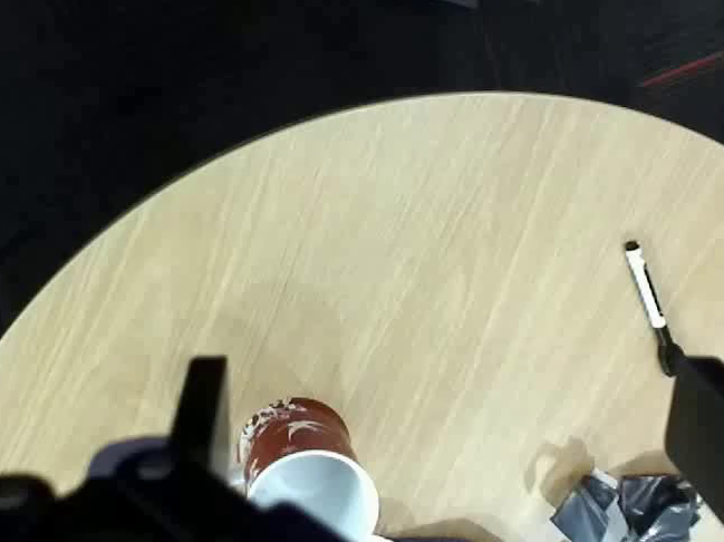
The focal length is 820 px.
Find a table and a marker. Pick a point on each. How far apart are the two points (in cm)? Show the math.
Table: pixel (421, 248), depth ≈ 62.0 cm
Marker: pixel (646, 294), depth ≈ 64.1 cm
Offset in the image plane ≈ 18.3 cm
Depth offset = 64.1 - 62.0 = 2.1 cm
Straight-line distance = √(offset in the image plane² + depth offset²) = √(18.3² + 2.1²) = 18.4 cm
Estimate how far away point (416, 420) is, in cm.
65.7
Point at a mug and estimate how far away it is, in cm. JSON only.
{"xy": [303, 462], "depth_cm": 60.3}
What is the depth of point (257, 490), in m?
0.56
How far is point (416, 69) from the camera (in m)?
1.32
